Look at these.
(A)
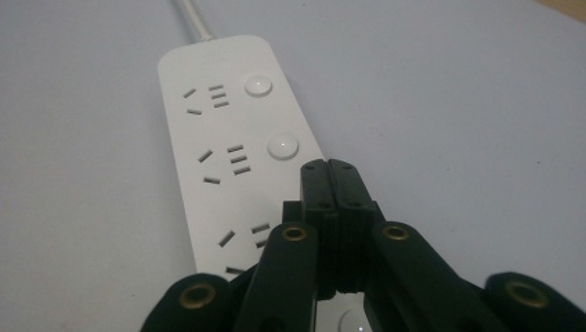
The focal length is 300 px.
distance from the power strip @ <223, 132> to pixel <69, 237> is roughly 3.7 inches
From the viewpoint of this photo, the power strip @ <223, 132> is 5.8 inches away.
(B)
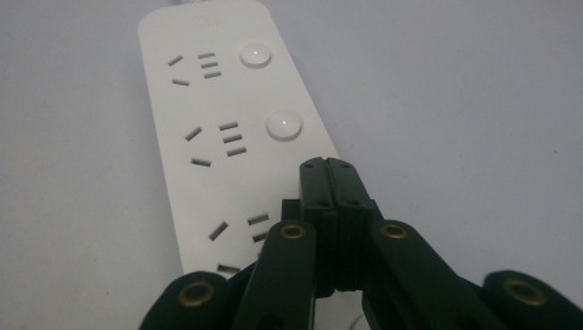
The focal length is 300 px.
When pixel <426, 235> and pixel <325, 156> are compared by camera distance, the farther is pixel <426, 235>.
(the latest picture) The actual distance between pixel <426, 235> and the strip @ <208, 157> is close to 4.2 inches.
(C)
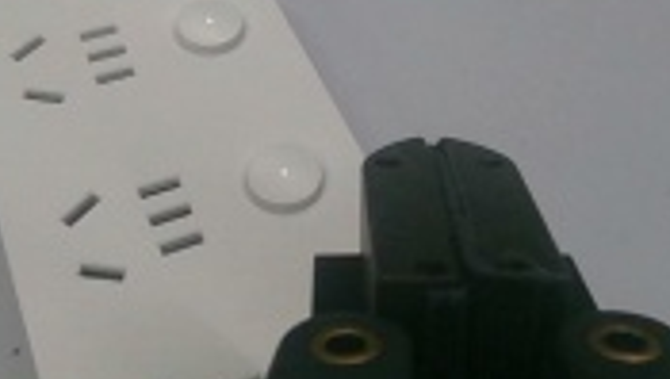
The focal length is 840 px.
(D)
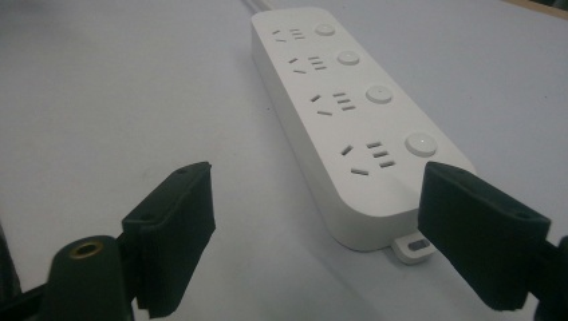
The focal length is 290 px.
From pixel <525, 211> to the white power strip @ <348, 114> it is 3.9 inches.
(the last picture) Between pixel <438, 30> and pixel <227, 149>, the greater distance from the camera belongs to pixel <438, 30>.
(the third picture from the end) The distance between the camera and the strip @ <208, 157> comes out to 4.5 inches.
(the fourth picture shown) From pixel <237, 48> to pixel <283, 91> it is 4.3 inches.
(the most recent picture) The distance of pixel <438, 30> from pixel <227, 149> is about 10.1 inches.
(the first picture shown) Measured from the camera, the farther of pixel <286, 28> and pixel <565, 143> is pixel <286, 28>.
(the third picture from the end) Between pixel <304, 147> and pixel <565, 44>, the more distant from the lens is pixel <565, 44>.
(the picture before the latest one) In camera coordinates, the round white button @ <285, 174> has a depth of 6.1 inches.
